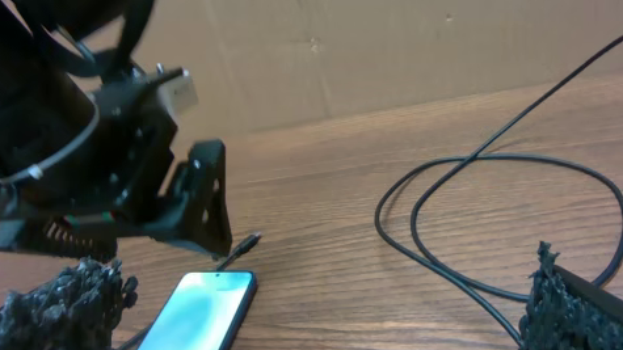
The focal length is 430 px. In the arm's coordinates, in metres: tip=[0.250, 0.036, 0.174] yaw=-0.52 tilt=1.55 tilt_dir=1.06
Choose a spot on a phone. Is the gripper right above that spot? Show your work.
Phone: at (190, 336)
Where the gripper would land: below the image
Error right in the image: about -0.158 m
Error up in the image: about 0.154 m
Image right, in the arm's axes = (cos(yaw), sin(yaw)) = (cos(-0.52), sin(-0.52)) = (0.868, -0.497)
Image up, in the arm's axes = (-sin(yaw), cos(yaw)) = (0.497, 0.868)
Move = error right * image right + error up * image up = -0.158 * (0.868, -0.497) + 0.154 * (0.497, 0.868) = (-0.061, 0.212) m
New position = tip + move = (0.250, 0.036) + (-0.061, 0.212) = (0.189, 0.248) m
Distance to move = sqrt((-0.061)^2 + 0.212^2) = 0.221 m
Lined up (within 0.02 m)? 0.221 >= 0.02, so no
